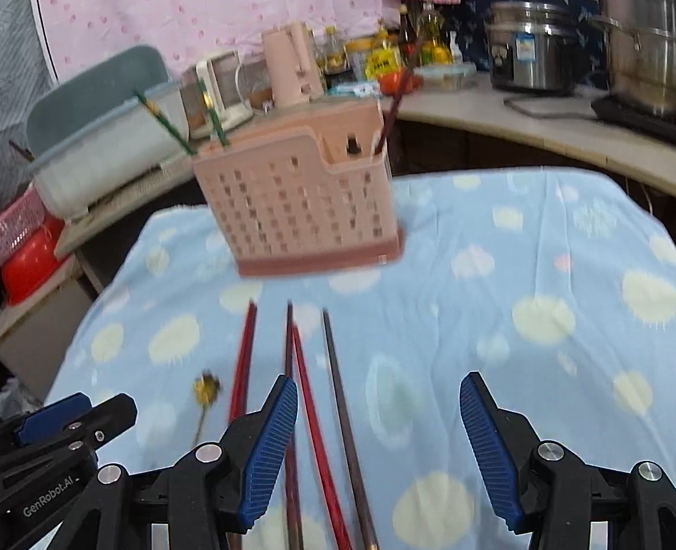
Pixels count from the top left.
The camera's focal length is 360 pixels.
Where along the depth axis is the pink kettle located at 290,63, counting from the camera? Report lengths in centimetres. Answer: 86.2 centimetres.
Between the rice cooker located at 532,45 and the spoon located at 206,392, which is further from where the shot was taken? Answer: The rice cooker.
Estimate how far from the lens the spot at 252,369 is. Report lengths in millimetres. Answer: 281 millimetres.
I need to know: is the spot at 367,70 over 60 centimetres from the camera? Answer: Yep.
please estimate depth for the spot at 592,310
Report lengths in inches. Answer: 8.9 inches.
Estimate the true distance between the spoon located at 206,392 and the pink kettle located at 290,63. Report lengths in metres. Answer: 0.902 metres.
